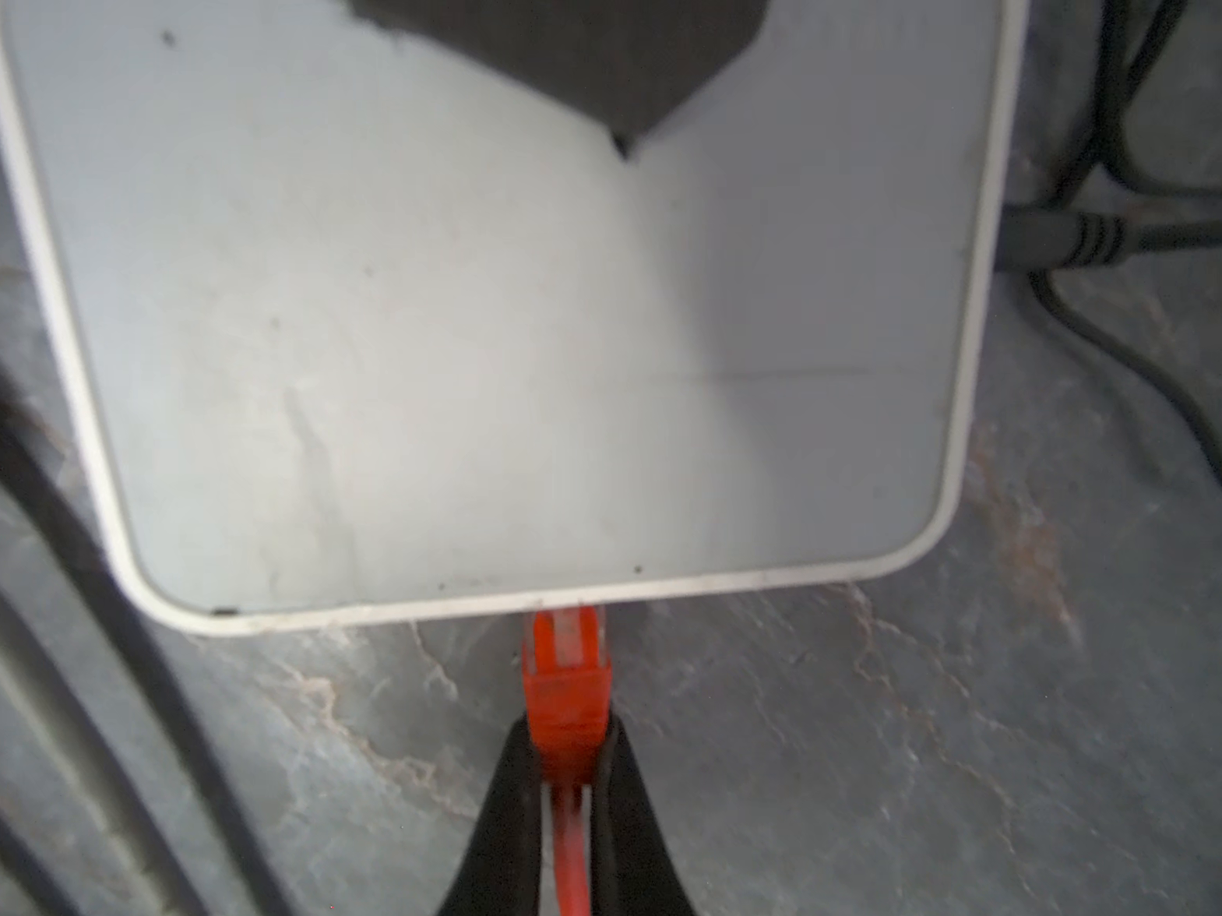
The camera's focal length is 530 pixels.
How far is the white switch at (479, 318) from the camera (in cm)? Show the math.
Physical size ≈ 10.8 cm
Edges: (46, 318), (984, 318)
Size in the image = 984 - 46 = 938 px
Depth = focal length * physical size / size in the image = 530 * 10.8 / 938 = 6.1 cm
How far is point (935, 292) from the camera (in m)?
0.063
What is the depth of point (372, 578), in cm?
6.6
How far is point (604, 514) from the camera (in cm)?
6.7
